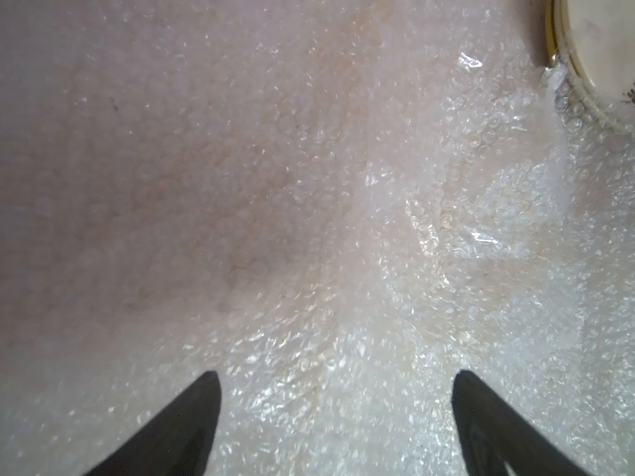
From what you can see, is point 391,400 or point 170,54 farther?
point 391,400

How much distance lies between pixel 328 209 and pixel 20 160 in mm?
146

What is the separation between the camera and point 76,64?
5.39 inches

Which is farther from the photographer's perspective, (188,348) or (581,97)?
(581,97)

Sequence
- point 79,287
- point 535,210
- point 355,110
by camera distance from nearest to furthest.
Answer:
point 79,287
point 355,110
point 535,210

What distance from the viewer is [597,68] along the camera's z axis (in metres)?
0.207

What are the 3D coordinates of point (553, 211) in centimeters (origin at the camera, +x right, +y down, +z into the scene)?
(19.1, -2.0, 20.3)

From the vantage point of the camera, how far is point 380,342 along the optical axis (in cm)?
16.7

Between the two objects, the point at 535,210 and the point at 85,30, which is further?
the point at 535,210

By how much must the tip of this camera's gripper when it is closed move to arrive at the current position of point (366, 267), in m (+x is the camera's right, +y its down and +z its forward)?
(0.025, -0.032, 0.070)

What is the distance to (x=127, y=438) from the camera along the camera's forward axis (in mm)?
137

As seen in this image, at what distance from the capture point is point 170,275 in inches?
5.61

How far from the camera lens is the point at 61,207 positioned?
13.4 centimetres

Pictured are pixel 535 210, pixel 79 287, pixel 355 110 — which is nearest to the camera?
pixel 79 287

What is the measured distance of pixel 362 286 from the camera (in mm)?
165

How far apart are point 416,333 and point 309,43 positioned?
0.605 feet

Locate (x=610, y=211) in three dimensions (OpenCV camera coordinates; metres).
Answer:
(0.262, -0.022, 0.220)

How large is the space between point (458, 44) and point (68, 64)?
23.5cm

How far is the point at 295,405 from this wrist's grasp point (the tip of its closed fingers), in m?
0.074

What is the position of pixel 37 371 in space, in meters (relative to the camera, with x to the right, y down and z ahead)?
(-0.126, 0.056, 0.130)

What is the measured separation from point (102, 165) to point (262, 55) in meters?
0.100

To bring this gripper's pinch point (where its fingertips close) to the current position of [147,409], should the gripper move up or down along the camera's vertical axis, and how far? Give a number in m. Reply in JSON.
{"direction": "down", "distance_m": 0.030}

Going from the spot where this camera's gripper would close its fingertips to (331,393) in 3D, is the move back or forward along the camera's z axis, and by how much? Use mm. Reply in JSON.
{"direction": "forward", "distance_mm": 64}

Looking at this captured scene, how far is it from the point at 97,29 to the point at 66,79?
0.028 metres

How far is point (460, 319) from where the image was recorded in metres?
0.181

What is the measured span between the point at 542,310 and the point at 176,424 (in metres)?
0.249

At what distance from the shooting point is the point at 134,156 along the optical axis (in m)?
0.141
